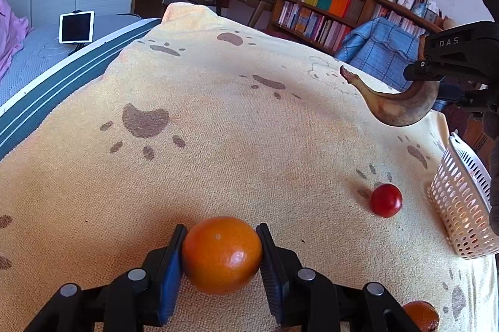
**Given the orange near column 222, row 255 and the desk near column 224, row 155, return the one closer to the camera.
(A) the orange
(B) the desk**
A

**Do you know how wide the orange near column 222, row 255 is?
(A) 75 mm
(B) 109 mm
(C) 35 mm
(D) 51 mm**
C

